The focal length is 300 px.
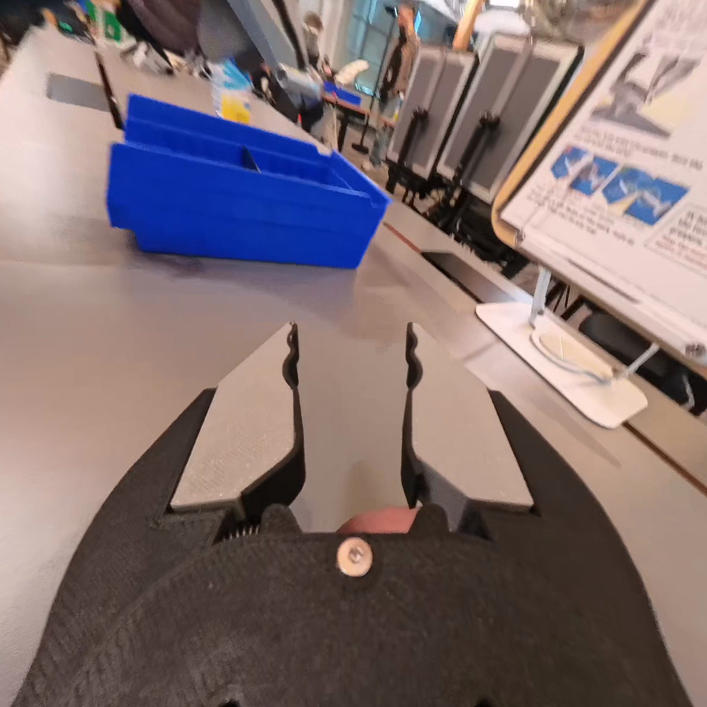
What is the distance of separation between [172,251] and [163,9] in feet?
0.610

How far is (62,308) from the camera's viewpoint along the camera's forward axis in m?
0.234

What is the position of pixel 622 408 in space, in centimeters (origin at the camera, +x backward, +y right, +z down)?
(-37.5, 34.0, 6.9)

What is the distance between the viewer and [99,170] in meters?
0.417

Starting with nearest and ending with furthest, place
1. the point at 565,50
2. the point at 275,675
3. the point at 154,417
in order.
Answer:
the point at 275,675, the point at 154,417, the point at 565,50

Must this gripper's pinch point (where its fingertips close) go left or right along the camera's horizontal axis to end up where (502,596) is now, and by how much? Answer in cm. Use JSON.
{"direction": "right", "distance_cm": 2.3}

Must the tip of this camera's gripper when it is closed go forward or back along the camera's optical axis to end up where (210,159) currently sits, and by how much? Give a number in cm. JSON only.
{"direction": "forward", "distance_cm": 27.9}

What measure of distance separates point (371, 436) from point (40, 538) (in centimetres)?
18.9

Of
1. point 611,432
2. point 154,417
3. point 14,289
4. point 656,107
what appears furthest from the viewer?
point 611,432

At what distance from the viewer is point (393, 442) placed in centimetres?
23.8

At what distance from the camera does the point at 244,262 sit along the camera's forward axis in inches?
14.16

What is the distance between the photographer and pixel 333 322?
1.077 feet

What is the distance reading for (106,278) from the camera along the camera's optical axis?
27.2 cm

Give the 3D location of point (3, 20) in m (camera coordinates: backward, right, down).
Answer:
(-1.635, -1.932, -1.836)

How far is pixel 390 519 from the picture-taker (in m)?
0.164

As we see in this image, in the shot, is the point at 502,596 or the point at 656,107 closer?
the point at 502,596

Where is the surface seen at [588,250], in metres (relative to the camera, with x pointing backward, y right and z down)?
(-0.310, 0.245, -0.108)

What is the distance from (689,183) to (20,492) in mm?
519

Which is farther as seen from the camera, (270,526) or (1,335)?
(1,335)

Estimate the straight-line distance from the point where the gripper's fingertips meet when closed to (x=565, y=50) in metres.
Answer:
0.883

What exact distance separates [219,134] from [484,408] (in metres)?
0.517

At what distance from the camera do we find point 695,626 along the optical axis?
0.204 metres

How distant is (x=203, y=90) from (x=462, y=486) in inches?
61.78

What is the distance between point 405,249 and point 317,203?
0.870ft

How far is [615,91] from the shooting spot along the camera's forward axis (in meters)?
0.293

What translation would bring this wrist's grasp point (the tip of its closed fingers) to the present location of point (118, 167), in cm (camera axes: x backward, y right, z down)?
(-9.6, -19.7, -14.1)

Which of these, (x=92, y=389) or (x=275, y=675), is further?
(x=92, y=389)
